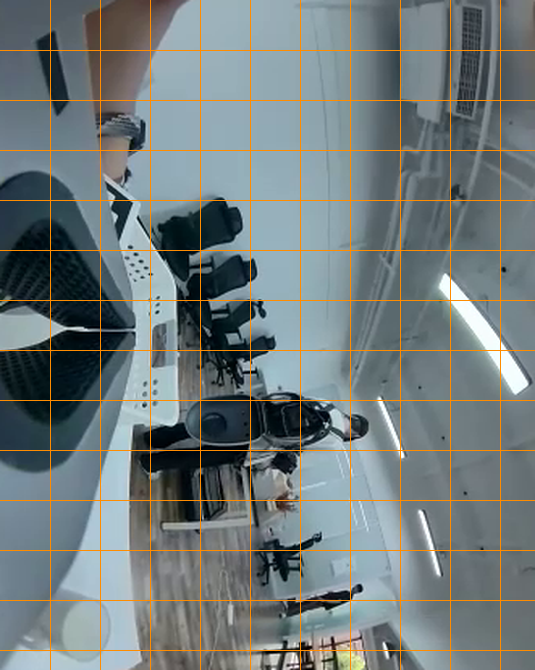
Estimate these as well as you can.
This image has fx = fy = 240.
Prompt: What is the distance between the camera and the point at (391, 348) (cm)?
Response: About 468 centimeters.

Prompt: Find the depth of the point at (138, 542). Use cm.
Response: That's 121 centimeters.

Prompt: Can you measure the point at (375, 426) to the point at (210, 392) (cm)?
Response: Close to 371 centimeters.

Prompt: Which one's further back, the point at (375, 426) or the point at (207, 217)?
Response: The point at (375, 426) is more distant.

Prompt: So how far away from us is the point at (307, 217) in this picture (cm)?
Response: 262 centimeters from the camera.

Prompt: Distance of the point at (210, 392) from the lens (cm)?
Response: Depth: 360 centimeters.

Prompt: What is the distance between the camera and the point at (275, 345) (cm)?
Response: About 438 centimeters.

